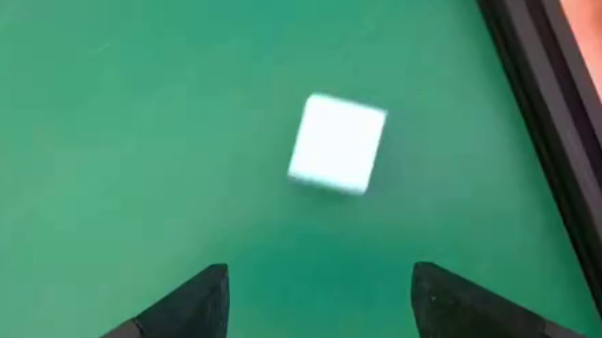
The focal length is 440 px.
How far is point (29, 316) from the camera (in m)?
0.194
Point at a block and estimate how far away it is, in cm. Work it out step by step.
Location: (342, 125)
Opposite edges: (299, 134), (375, 154)
Size in the image = sqrt((375 - 299)^2 + (154 - 134)^2) = 79 px
Real size: about 3.1 cm
Distance = focal length * real size / size in the image = 440 * 3.1 / 79 = 17.3 cm
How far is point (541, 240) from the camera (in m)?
0.182
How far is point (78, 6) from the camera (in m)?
0.196
